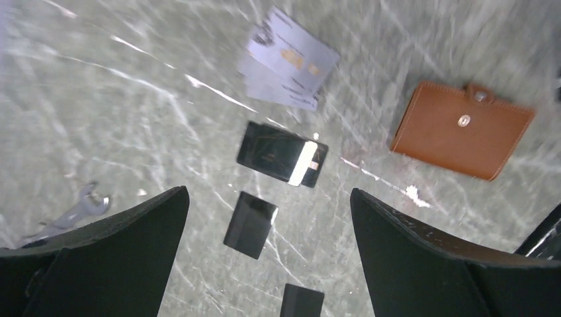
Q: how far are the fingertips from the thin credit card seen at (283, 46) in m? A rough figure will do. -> approx. 0.22 m
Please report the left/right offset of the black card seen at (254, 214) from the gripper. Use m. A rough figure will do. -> left: 0.03 m
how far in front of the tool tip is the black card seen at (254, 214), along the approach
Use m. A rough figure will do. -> approx. 0.10 m
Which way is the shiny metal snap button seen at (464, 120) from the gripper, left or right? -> right
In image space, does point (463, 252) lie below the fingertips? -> yes
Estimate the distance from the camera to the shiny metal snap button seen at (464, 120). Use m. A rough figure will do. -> approx. 0.27 m
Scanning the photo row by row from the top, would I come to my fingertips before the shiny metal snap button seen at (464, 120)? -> no
